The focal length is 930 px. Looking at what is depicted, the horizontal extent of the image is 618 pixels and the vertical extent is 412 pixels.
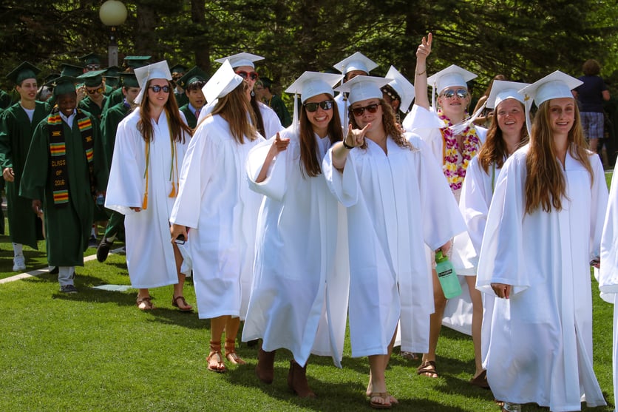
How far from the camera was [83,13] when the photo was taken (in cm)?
2234

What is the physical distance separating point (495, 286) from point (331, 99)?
5.28ft

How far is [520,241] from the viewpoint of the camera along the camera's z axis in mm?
5590

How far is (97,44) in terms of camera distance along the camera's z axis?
23.1 meters

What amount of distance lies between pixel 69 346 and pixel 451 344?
315cm

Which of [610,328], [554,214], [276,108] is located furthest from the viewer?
[276,108]

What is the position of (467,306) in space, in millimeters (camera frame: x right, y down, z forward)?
(1301, 825, 7633)

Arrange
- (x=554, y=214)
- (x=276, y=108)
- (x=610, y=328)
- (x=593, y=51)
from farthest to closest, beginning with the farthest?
(x=593, y=51)
(x=276, y=108)
(x=610, y=328)
(x=554, y=214)

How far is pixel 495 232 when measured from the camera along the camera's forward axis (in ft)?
18.7

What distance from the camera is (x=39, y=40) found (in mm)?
22578

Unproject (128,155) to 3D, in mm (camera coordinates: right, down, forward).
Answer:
(-1721, -479, 8859)

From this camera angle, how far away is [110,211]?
12656 mm

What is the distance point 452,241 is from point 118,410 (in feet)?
8.26

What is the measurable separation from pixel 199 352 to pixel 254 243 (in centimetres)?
101

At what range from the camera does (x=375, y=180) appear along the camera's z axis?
5.85 meters

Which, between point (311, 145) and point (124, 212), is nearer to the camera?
point (311, 145)

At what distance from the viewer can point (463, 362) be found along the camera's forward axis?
23.9ft

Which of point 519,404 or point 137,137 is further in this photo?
point 137,137

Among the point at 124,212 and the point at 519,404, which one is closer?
the point at 519,404

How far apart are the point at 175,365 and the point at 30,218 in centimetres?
526

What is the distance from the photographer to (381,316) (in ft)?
18.8

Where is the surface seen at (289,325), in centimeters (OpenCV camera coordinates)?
(-13, 79, 610)

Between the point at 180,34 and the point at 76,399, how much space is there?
1462cm
